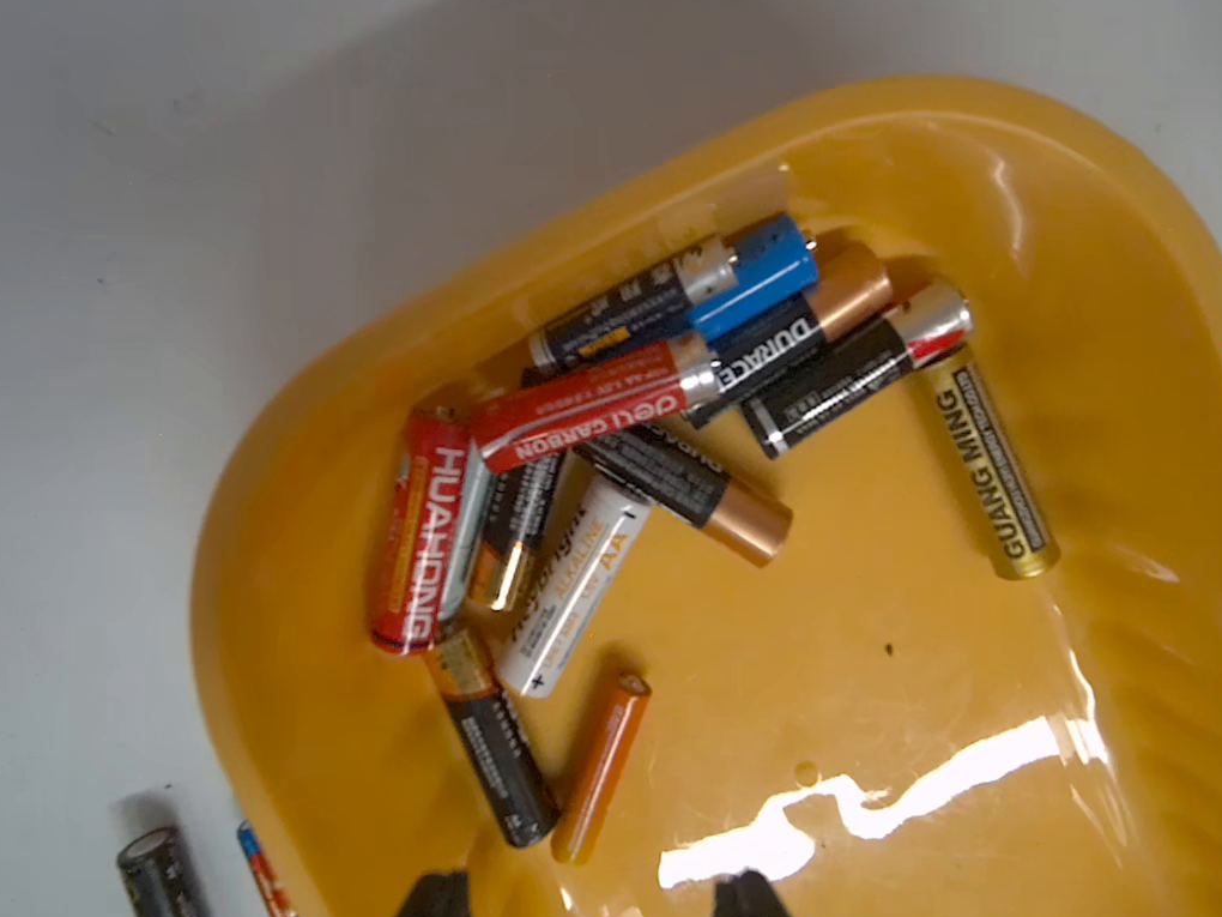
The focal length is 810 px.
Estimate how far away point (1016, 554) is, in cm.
16.9
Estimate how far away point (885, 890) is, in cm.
19.1
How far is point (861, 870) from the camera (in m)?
0.19
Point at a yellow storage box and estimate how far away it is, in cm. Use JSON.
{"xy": [1072, 741], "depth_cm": 18.2}
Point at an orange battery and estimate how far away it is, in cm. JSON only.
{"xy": [600, 770], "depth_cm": 18.1}
